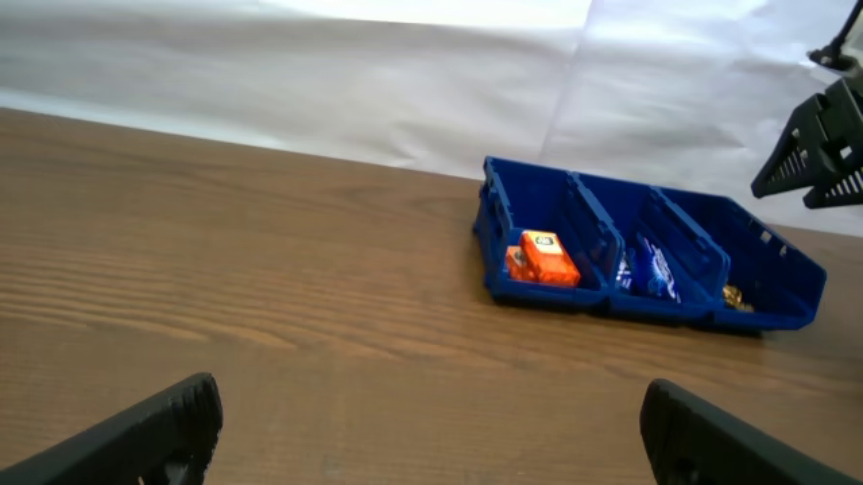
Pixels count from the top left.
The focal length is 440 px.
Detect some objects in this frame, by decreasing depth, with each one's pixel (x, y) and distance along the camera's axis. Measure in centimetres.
blue plastic bin: [731, 271], 46.9 cm
gold wrapped candy: [732, 297], 44.8 cm
blue snack package: [623, 275], 41.8 cm
orange snack package: [515, 260], 40.5 cm
blue snack package: [651, 274], 40.3 cm
orange snack package: [545, 255], 38.9 cm

